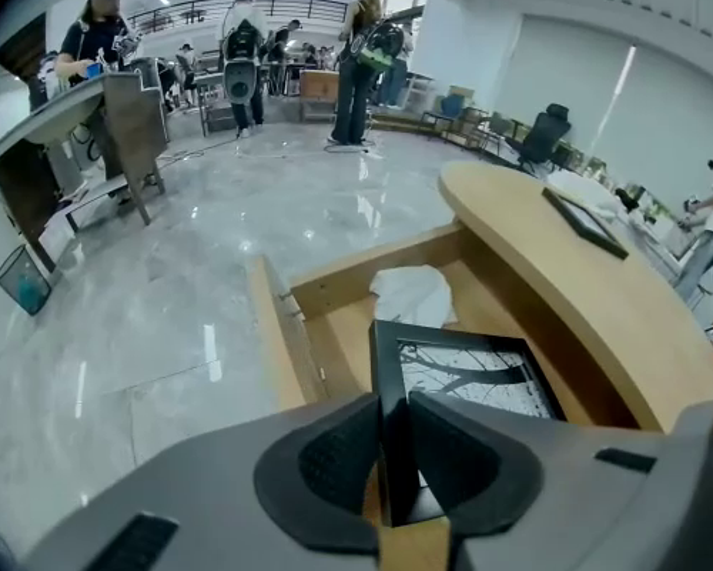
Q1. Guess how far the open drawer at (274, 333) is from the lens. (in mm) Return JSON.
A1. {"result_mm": 143}

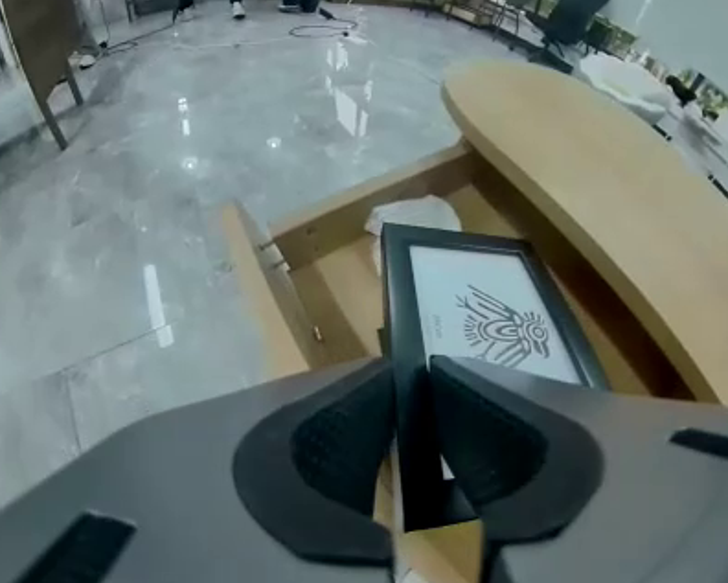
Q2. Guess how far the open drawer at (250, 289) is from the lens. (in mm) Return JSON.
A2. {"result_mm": 167}

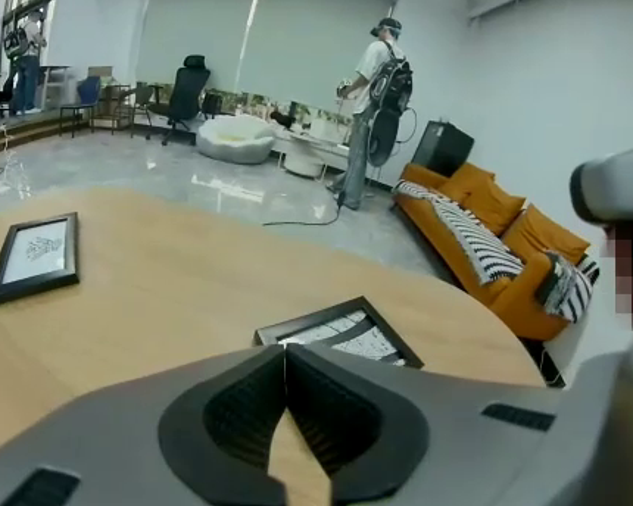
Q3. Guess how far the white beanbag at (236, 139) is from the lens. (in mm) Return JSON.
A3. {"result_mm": 2118}

